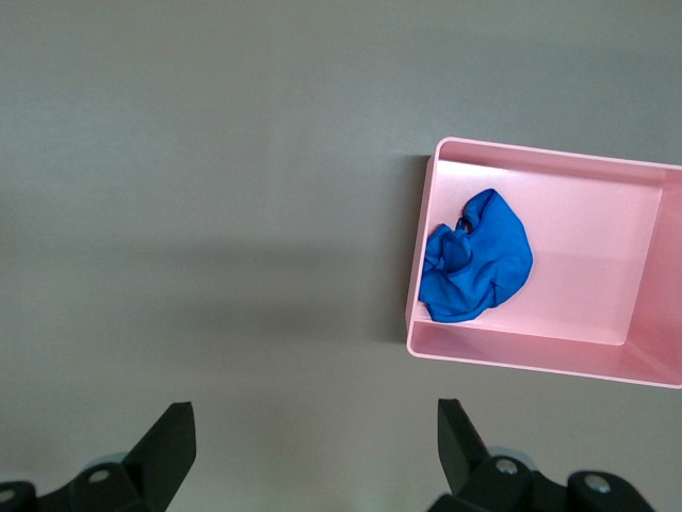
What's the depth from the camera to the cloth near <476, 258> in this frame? about 0.520m
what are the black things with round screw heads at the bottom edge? They look like the two fingers of the gripper.
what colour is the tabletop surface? Dull greenish grey
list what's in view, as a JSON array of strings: ["bin", "crumpled cloth", "gripper fingers", "flat surface"]
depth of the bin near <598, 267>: about 0.543m
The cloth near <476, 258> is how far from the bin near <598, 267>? about 0.172m
